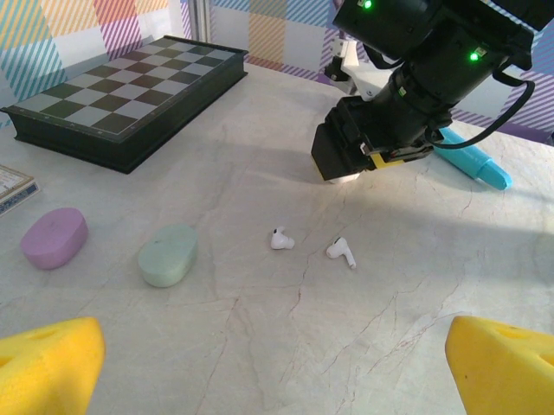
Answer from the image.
Input: I'm wondering how far the mint case at pixel [168, 254] is from the spot at pixel [389, 29].
Output: Approximately 9.5 inches
Input: Camera-to-spot at pixel [389, 29] range?
Output: Approximately 9.3 inches
Input: The spot at pixel [499, 69] and the spot at pixel [311, 301]: distance?
Output: Approximately 8.9 inches
